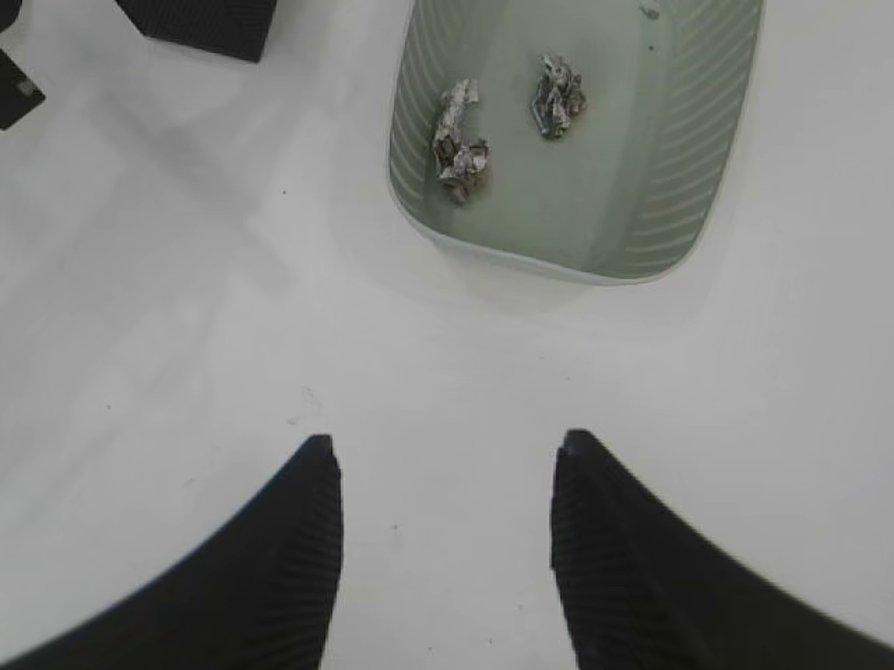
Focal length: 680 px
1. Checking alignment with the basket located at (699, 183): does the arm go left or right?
right
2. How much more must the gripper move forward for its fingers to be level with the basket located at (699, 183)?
225 millimeters
